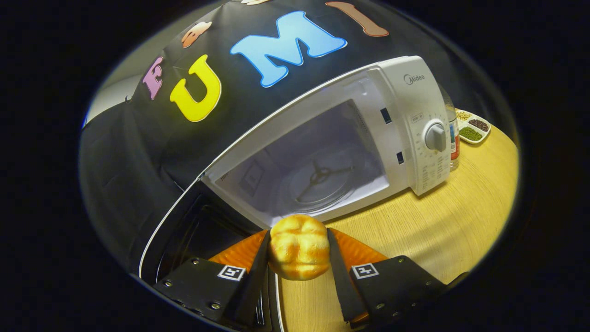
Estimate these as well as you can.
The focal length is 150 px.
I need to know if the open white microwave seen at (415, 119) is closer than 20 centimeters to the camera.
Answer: Yes
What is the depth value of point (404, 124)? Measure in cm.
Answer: Somewhere near 12.8 centimeters.
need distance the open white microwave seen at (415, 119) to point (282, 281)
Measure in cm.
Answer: Best guess: 35.3 centimeters.
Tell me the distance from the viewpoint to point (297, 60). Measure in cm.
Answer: Roughly 36.3 centimeters.
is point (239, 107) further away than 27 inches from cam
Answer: No
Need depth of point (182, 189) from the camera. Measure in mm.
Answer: Maybe 721 millimeters.
